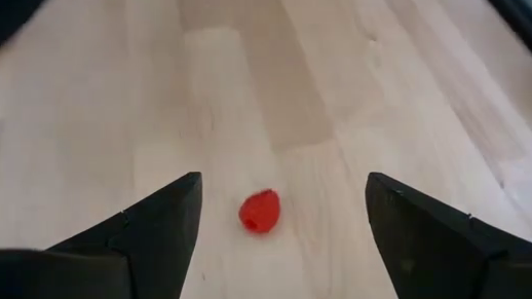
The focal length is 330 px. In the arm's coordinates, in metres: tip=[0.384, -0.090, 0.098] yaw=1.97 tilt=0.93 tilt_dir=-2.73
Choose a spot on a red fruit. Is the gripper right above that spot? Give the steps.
Red fruit: pixel (260, 208)
Going straight down, the gripper lands at: (276, 257)
Gap right in the image ≈ -0.010 m
Gap up in the image ≈ 0.024 m
Image right, in the arm's axes = (cos(yaw), sin(yaw)) = (cos(1.97), sin(1.97)) = (-0.389, 0.921)
Image up, in the arm's axes = (-sin(yaw), cos(yaw)) = (-0.921, -0.389)
Move = gap right × image right + gap up × image up = -0.010 × (-0.389, 0.921) + 0.024 × (-0.921, -0.389) = (-0.018, -0.019) m
Target = tip + move = (0.384, -0.090) + (-0.018, -0.019) = (0.366, -0.109) m
Length of the move = √((-0.018)² + (-0.019)²) = 0.026 m
Lined up (within 0.02 m)? 0.026 ≥ 0.02, so no
